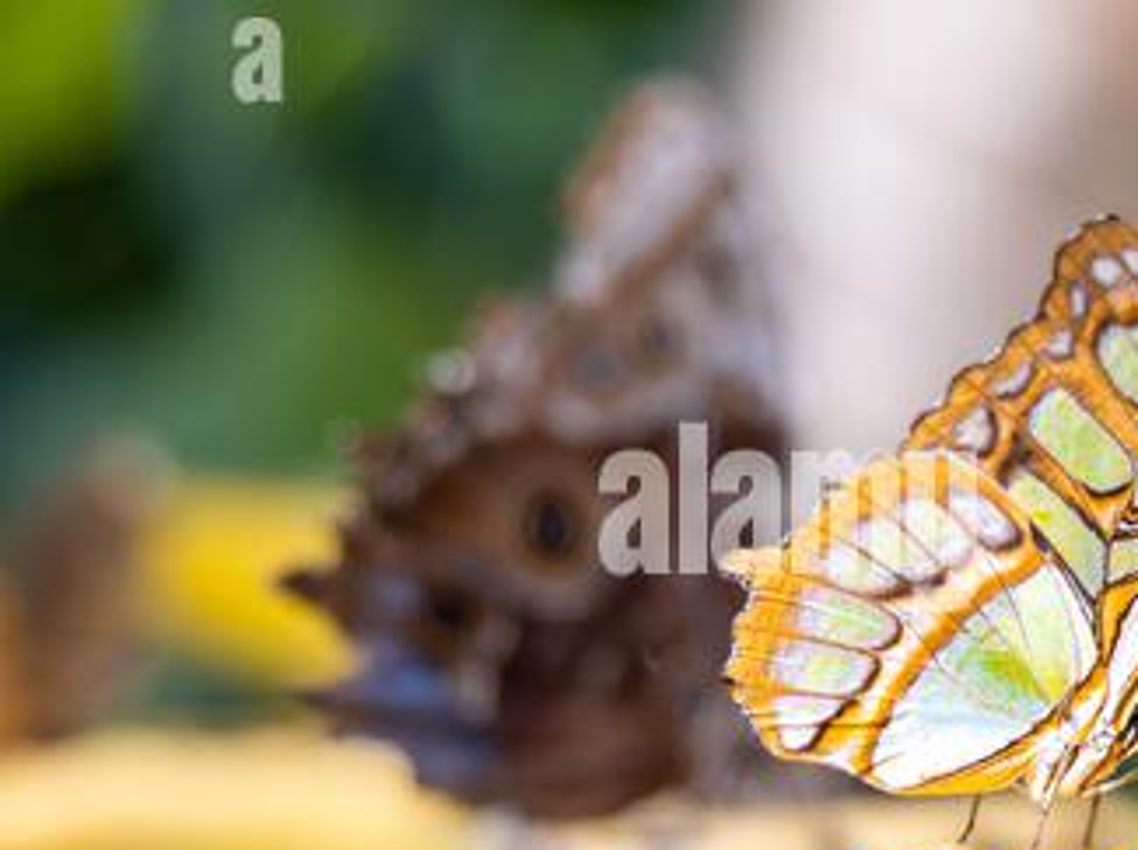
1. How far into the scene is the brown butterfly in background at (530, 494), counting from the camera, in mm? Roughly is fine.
406
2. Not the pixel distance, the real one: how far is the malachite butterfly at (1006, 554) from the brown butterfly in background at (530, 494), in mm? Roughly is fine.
140
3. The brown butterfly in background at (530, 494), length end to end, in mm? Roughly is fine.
82
